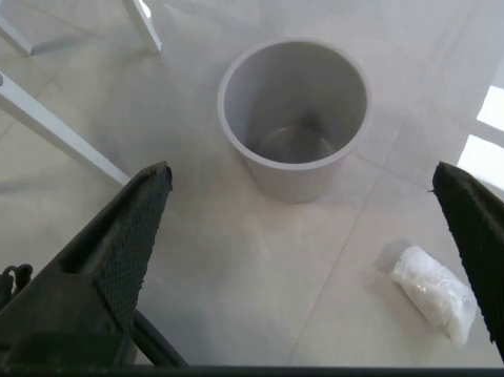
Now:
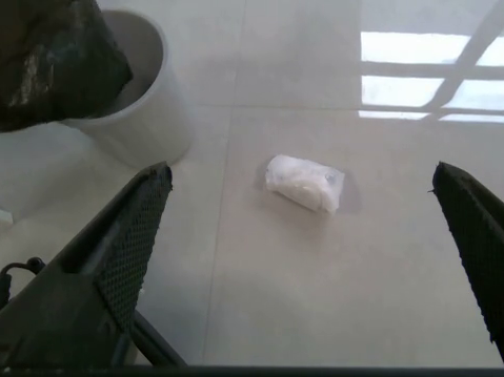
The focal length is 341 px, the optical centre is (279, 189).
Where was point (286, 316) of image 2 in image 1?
out of view
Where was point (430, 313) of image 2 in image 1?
out of view
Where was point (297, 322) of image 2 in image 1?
out of view
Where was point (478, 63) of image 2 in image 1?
out of view
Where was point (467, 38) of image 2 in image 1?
out of view
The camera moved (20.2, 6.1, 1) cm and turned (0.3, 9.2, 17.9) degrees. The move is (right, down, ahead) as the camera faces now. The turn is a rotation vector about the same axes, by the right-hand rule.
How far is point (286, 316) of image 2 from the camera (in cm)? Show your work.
Same point in image 1: out of view, so can't triangulate
Depth: about 69.9 cm
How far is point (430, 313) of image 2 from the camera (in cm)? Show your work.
Same point in image 1: out of view, so can't triangulate
Depth: about 69.8 cm
